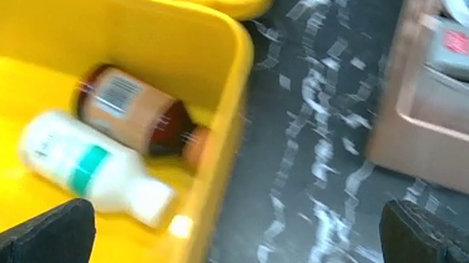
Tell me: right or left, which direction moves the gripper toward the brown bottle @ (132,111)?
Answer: left
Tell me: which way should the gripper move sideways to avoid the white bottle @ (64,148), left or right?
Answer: right
